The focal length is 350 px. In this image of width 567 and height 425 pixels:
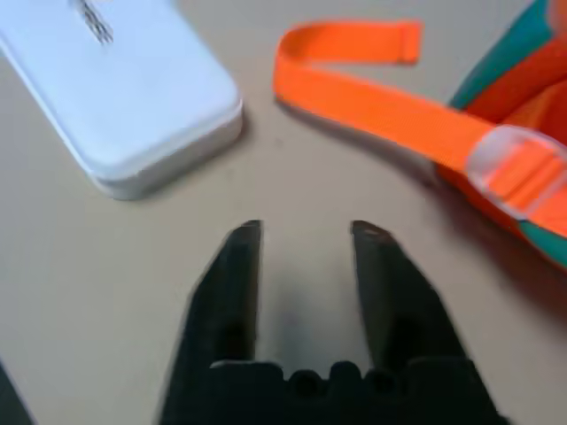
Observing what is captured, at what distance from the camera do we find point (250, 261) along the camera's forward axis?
0.10 m

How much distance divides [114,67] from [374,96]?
0.448 feet

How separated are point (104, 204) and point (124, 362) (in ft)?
0.25

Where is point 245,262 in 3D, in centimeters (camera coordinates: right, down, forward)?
(-0.9, 1.4, 9.4)

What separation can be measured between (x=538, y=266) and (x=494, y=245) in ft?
0.09

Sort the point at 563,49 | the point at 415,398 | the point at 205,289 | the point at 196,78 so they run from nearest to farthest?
the point at 415,398
the point at 205,289
the point at 563,49
the point at 196,78

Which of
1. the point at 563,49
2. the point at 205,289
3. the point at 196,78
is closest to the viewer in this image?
the point at 205,289

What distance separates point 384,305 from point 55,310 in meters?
0.14

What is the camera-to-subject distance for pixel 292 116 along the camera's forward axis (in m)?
0.21

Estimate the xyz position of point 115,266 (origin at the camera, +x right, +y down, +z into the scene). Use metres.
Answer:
(-0.076, 0.026, 0.163)

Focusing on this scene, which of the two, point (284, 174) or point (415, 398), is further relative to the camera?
point (284, 174)

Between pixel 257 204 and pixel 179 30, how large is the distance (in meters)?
0.11

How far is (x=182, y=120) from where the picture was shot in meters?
0.18

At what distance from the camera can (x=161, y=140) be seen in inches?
6.75

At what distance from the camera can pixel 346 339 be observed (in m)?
0.17

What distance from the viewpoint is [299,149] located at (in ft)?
0.67

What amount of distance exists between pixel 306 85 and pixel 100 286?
14.8 centimetres

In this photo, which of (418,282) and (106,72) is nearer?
(418,282)

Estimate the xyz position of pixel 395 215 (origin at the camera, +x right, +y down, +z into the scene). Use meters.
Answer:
(0.067, 0.002, 0.198)

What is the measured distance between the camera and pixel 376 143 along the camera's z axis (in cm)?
21.4

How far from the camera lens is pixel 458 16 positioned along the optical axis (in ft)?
0.87

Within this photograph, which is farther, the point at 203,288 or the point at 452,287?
the point at 452,287

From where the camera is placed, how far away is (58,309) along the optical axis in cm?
15.3
